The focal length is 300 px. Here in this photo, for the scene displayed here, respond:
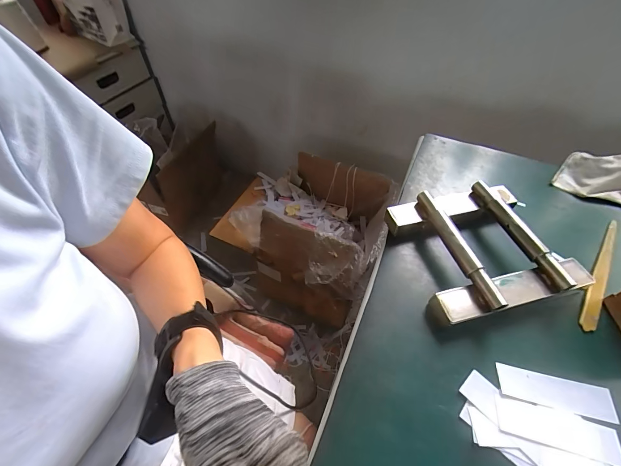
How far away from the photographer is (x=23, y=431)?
0.17 meters

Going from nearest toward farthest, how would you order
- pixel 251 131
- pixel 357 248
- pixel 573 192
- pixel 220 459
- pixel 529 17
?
pixel 220 459 → pixel 573 192 → pixel 357 248 → pixel 529 17 → pixel 251 131

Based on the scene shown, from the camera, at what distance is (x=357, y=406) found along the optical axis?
29.9cm

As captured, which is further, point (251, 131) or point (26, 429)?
point (251, 131)

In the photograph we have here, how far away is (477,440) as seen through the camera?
0.917 feet

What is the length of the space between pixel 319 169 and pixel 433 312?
2.457 ft

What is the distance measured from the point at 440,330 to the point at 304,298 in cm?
76.1

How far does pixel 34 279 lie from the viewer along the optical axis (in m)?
0.18

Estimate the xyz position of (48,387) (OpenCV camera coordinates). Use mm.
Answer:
(-159, 94, 180)

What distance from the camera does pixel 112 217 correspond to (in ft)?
0.83

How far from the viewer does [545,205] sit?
20.02 inches

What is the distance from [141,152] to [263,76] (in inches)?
44.22

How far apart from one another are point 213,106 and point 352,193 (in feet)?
2.85

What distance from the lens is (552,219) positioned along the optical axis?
503mm

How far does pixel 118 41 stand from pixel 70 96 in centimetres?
126.4

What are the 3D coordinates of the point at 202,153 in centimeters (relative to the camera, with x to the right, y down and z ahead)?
(-46.3, -33.9, 126.8)

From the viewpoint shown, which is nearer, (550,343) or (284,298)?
(550,343)

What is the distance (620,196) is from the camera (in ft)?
1.56

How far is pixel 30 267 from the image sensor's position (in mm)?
174

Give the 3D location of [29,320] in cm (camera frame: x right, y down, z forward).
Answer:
(-15.9, 4.9, 16.9)

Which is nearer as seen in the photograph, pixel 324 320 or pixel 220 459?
pixel 220 459

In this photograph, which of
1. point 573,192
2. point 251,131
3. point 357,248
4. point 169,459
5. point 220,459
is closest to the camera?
point 220,459

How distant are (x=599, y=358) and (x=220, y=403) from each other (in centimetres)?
40.4
